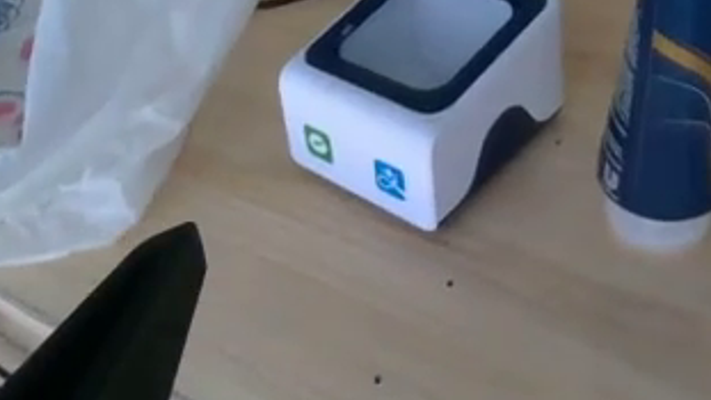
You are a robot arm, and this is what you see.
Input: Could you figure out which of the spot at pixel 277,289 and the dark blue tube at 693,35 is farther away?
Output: The spot at pixel 277,289.
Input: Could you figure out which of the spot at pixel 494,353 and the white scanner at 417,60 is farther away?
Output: The white scanner at 417,60.
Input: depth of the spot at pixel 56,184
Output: 35.1 cm.
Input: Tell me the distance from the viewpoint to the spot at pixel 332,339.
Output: 30.7 cm.
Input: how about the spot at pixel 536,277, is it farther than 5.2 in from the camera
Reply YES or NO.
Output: YES.
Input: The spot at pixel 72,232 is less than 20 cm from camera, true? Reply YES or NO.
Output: NO.
